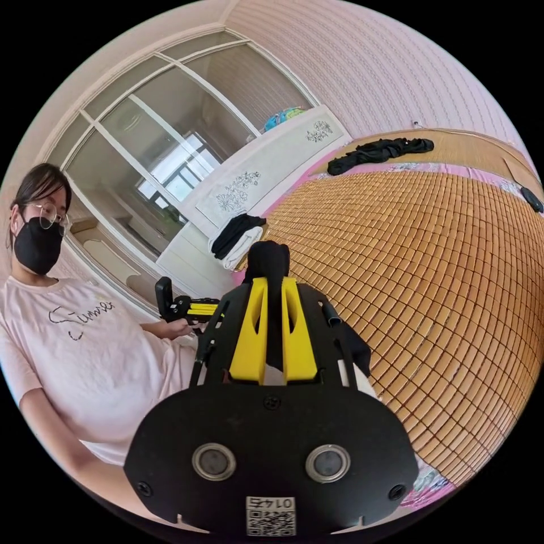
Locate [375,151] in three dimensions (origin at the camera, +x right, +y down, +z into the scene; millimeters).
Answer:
(635, -761, 644)

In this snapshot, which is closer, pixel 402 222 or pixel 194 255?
pixel 402 222

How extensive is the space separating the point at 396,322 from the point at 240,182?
123.7 cm

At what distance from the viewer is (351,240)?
45.5 cm

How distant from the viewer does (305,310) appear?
0.284 ft

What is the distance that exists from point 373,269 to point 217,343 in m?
0.402

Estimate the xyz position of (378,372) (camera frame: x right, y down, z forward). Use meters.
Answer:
(0.193, 0.171, 0.213)

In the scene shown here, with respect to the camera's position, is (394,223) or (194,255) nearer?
(394,223)

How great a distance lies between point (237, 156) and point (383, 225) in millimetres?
1134

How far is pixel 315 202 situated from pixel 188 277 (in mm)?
1176

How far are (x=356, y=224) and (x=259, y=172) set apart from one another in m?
0.947

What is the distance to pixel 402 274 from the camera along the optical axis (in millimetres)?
291

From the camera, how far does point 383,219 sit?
412 millimetres

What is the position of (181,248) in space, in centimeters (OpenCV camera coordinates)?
(-75.0, -23.9, 119.0)

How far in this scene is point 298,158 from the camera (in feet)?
3.700

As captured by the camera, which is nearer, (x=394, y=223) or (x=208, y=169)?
(x=394, y=223)

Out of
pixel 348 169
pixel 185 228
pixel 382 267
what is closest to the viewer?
pixel 382 267

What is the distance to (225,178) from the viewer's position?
1.019 metres

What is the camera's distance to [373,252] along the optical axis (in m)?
0.378

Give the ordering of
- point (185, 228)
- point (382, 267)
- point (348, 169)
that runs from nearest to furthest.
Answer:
point (382, 267), point (348, 169), point (185, 228)

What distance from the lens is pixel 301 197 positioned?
3.050ft

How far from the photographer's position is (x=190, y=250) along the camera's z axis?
4.004ft

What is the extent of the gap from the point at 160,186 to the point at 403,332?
5.020 feet
